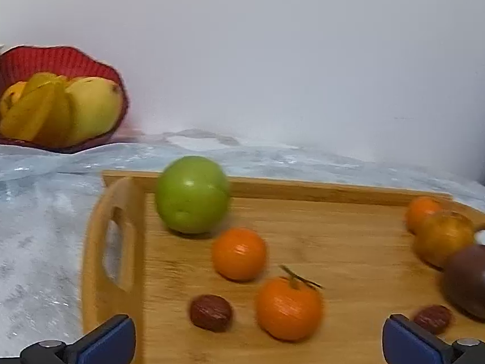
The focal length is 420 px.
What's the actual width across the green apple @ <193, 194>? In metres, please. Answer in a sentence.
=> The width across the green apple @ <193, 194> works out to 0.057 m.
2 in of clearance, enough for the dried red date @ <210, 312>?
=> Yes
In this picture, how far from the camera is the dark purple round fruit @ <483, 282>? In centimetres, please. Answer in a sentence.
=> Along the camera's viewing axis, the dark purple round fruit @ <483, 282> is 26.7 cm out.
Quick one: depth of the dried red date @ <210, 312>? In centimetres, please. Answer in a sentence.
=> Measured from the camera, the dried red date @ <210, 312> is 23.2 cm away.
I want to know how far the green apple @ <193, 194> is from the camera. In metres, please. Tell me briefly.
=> The green apple @ <193, 194> is at a depth of 0.300 m.
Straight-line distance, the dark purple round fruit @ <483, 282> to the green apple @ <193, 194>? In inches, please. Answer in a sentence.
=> The green apple @ <193, 194> lies at a distance from the dark purple round fruit @ <483, 282> of about 8.5 in.
